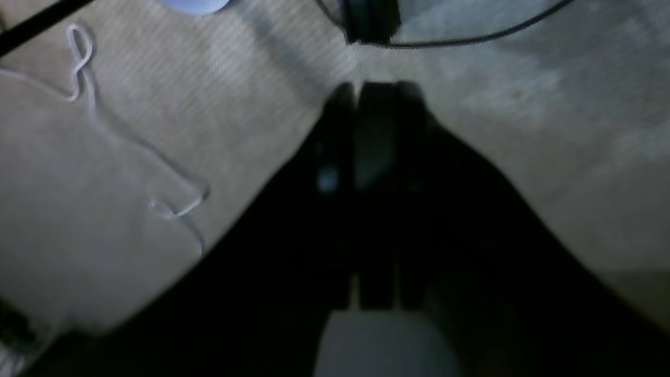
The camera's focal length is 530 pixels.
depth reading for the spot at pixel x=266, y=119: 37.2 inches.
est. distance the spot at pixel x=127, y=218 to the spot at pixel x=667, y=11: 49.1 inches.
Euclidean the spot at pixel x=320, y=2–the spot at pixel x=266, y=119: 10.7 inches.
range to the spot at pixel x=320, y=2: 28.7 inches.
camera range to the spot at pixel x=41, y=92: 45.0 inches.
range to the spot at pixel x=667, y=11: 21.5 inches.
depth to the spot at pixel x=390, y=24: 26.1 inches.
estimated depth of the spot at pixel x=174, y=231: 53.2 inches.
